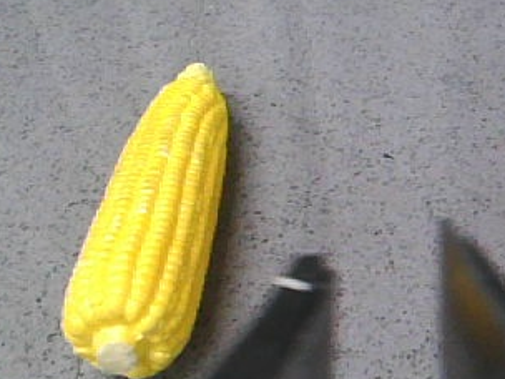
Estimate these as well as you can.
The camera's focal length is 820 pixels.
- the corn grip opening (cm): 4.6
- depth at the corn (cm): 29.3
